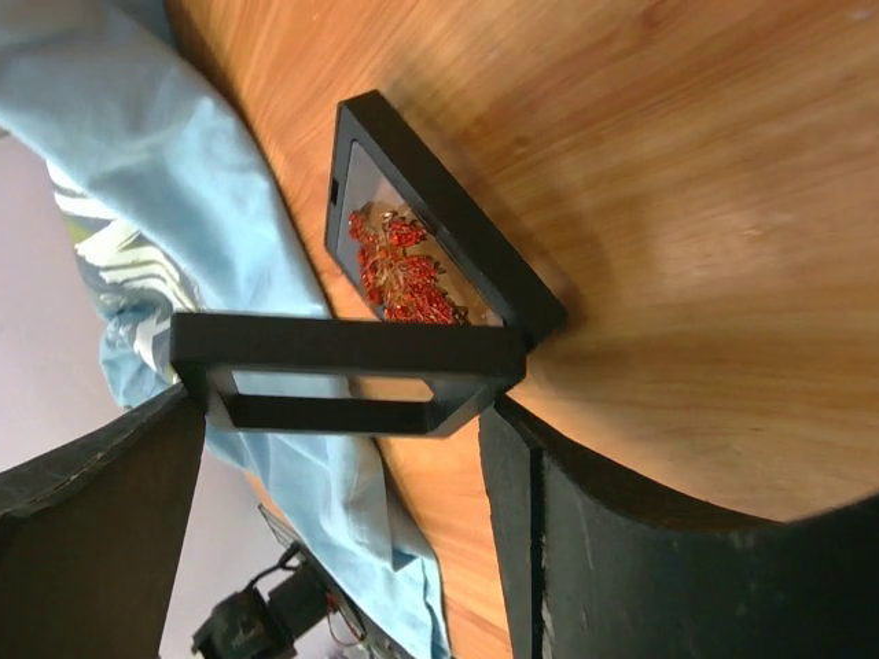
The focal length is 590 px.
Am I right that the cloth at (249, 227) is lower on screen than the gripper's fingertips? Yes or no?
No.
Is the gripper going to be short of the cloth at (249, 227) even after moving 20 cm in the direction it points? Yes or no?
no
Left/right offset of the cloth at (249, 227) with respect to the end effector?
1.7 in to the left, approximately.
